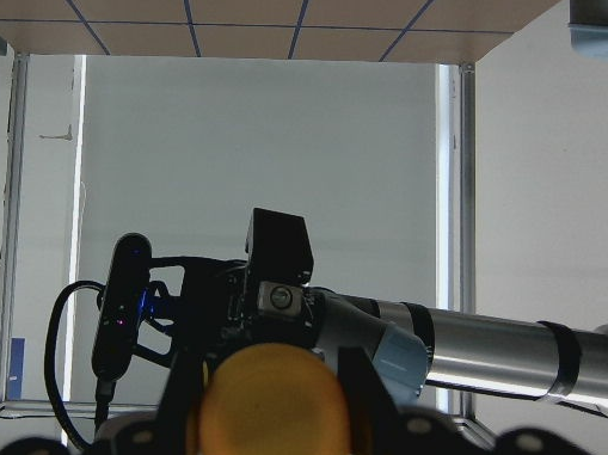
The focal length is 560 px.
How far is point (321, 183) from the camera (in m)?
2.534
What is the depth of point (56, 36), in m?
1.333
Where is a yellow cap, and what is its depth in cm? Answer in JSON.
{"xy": [275, 411], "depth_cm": 13.6}
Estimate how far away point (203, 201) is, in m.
2.552
